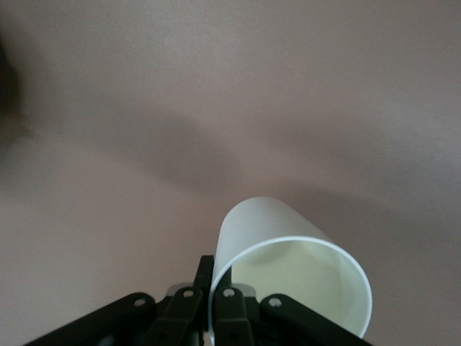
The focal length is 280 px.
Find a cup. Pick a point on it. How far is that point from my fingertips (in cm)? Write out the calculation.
Where the fingertips would meet: pixel (215, 281), depth: about 16.4 cm
Cup: pixel (288, 277), depth: about 20.3 cm
Forward = object depth - fingertip depth = 20.3 - 16.4 = 3.9 cm
Right of the fingertips: about 5.1 cm
Down from the fingertips: about 1.2 cm
Distance = sqrt(forward^2 + right^2 + down^2) = sqrt(3.9^2 + 5.1^2 + 1.2^2) = 6.5 cm
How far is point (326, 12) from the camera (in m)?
0.245
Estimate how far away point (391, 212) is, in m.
0.290
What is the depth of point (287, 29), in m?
0.253
